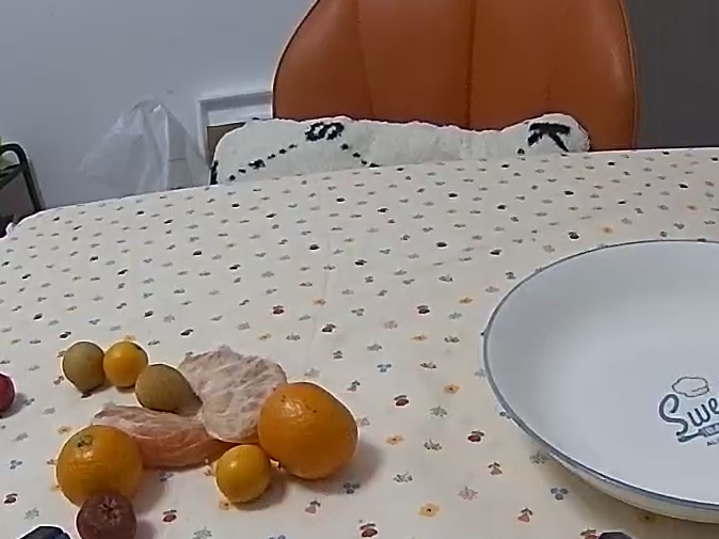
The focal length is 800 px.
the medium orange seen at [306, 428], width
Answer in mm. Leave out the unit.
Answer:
43
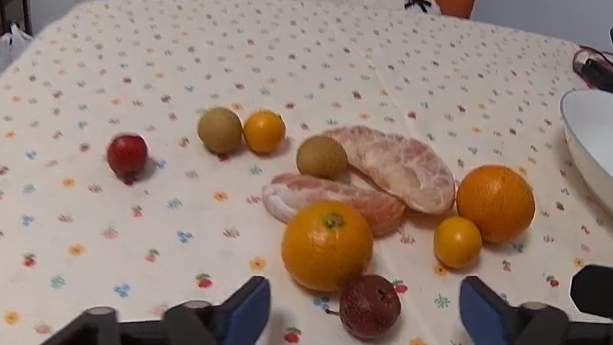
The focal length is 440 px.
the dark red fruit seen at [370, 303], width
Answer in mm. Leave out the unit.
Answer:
24
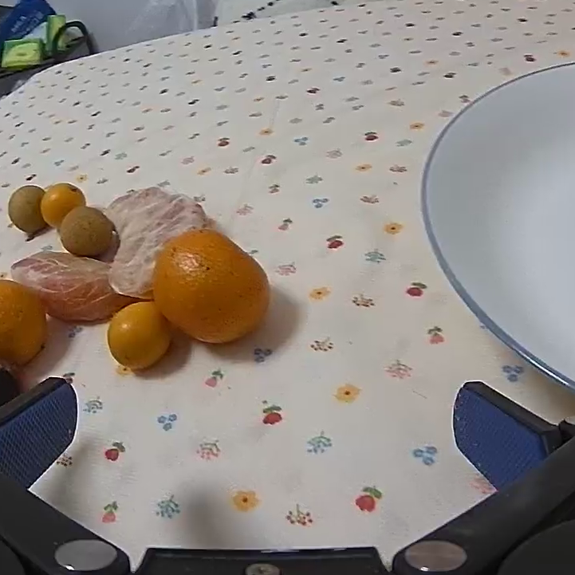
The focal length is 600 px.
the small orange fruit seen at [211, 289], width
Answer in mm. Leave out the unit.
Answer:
43
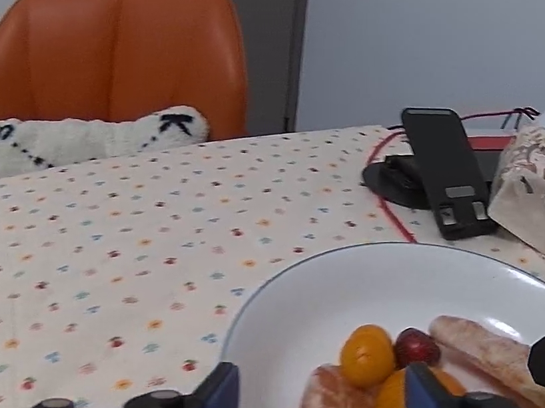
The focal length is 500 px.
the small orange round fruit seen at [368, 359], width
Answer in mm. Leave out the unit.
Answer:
25
